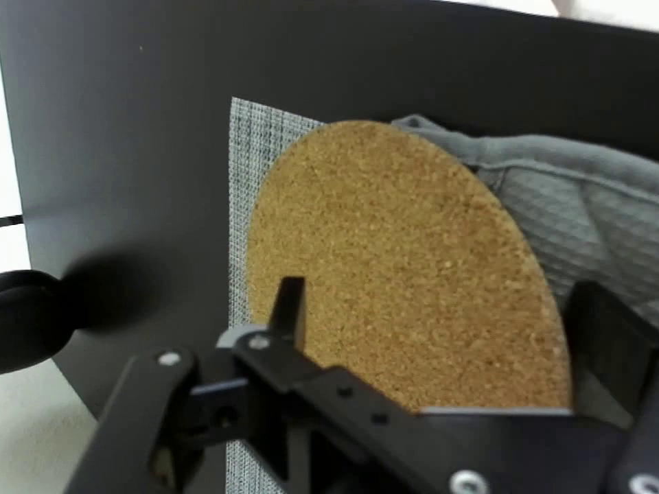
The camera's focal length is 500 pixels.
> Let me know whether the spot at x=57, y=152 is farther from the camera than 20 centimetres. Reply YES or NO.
YES
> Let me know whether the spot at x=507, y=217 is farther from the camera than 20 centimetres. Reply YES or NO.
NO
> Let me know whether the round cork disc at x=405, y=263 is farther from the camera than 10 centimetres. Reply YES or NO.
YES
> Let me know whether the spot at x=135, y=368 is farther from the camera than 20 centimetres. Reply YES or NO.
NO
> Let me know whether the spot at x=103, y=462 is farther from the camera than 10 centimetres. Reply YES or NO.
NO
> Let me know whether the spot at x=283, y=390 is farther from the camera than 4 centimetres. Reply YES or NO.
YES
